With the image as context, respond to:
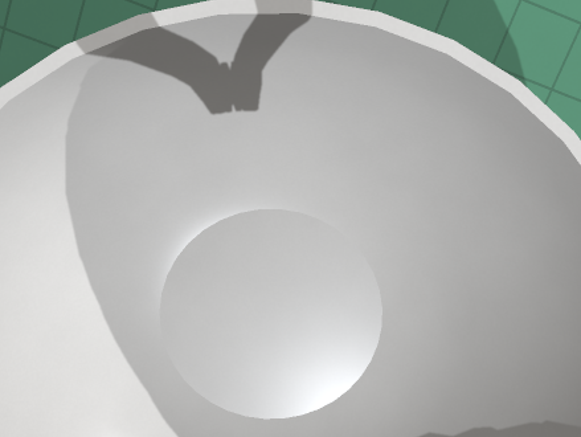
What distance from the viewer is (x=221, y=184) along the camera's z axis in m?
0.212

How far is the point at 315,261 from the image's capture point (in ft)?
0.723

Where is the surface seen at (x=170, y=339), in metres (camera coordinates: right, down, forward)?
(-0.042, 0.043, 0.225)

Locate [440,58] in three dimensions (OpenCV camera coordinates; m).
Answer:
(0.032, -0.034, 0.144)

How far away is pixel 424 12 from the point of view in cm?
21.0

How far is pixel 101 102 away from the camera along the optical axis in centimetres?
16.7

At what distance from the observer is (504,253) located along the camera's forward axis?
0.193 m

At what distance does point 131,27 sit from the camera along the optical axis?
0.137 meters

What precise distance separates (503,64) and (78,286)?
0.154 m

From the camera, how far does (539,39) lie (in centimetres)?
21.2

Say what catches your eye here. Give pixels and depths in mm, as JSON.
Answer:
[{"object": "bowl", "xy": [264, 309], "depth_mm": 224}]

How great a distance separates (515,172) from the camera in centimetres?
17.1
